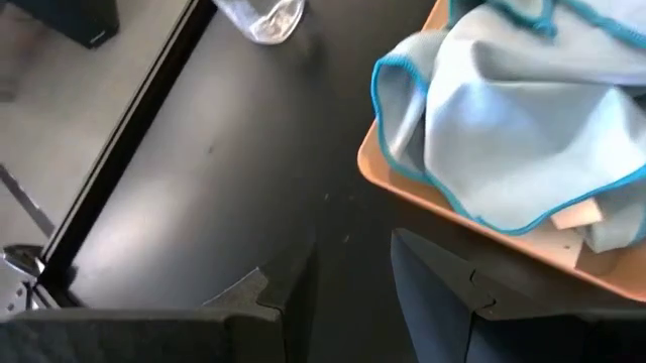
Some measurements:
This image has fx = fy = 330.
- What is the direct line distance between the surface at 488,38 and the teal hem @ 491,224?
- 10.8cm
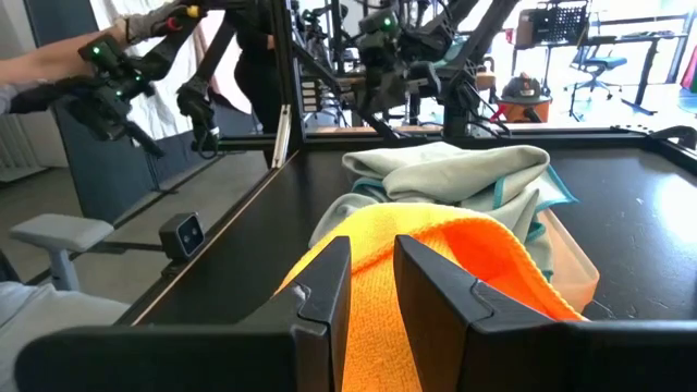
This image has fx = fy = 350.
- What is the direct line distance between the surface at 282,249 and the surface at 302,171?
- 28.7cm
